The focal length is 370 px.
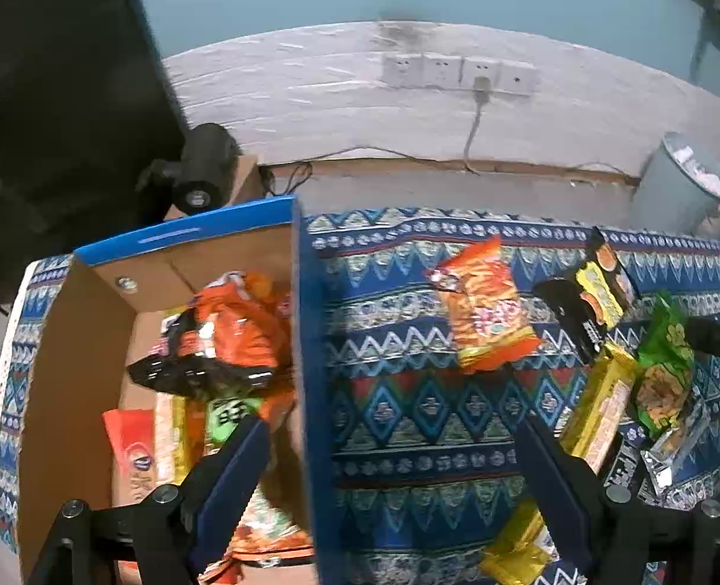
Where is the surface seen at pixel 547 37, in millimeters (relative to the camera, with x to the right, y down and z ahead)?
(382, -565, 562)

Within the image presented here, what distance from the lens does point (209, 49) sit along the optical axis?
627 millimetres

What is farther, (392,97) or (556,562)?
(392,97)

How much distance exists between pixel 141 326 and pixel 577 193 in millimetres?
1049

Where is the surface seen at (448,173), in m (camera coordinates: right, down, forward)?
(0.231, -0.323, 0.919)

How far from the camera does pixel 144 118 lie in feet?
2.047

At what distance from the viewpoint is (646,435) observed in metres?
0.240

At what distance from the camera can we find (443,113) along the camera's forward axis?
0.785m

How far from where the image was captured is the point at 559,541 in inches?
2.46

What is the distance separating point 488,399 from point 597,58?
82.6cm

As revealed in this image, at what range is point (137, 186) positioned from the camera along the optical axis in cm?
65.6

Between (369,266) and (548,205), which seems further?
(548,205)

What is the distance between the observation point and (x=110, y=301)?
304 mm

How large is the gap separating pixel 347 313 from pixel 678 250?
1.321ft

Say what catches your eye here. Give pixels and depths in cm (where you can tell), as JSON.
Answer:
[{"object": "table", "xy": [411, 419], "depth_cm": 25.1}, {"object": "cardboard box", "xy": [67, 371]}, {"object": "orange-and-black bag", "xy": [226, 337], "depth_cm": 19.2}]

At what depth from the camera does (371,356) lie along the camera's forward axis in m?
0.289

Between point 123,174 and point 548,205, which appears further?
point 548,205

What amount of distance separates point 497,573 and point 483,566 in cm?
1.2
